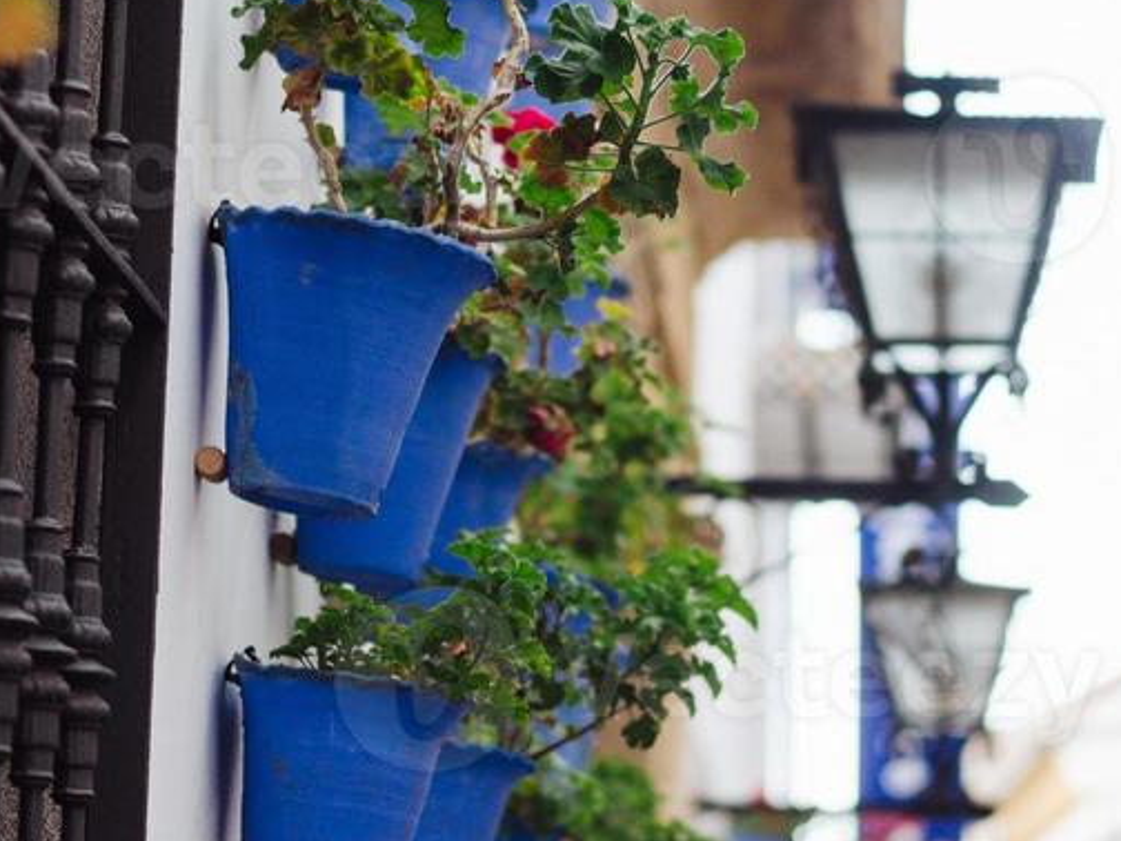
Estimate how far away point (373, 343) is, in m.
4.188
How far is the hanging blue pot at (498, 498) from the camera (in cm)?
542.2
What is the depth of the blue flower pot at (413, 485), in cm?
474.2
